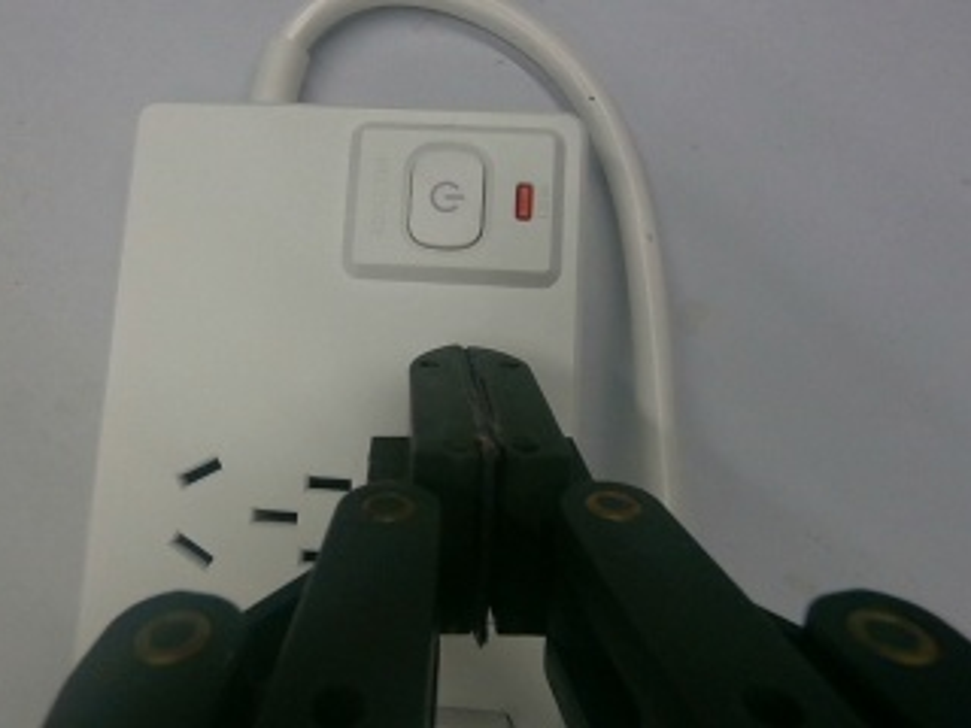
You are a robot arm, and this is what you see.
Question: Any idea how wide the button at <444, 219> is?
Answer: About 1.3 centimeters.

